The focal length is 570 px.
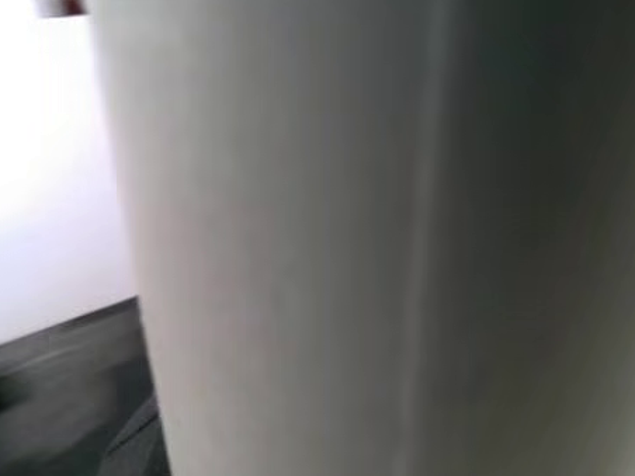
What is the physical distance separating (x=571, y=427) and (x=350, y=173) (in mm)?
34

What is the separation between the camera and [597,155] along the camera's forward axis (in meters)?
0.04

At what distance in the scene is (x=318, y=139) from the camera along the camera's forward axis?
4.6cm

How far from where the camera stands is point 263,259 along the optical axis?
0.169 ft

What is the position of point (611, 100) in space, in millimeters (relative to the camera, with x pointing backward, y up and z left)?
(-44, 10, -22)

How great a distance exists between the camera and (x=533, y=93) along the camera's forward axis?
43 mm

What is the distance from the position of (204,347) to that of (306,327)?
0.043 feet

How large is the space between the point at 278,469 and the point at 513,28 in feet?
0.15

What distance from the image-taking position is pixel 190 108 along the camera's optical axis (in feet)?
0.17

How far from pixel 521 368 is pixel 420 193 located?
1.9 centimetres

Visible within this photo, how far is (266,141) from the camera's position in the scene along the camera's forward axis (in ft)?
0.16

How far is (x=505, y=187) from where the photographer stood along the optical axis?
4.5 centimetres

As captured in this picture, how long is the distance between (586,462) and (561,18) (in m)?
0.04

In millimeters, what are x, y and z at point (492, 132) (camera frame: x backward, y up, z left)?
(-44, 8, -13)

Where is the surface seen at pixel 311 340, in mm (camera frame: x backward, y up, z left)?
(-52, -10, 1)

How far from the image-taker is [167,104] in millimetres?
52

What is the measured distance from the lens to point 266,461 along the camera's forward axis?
2.32 inches
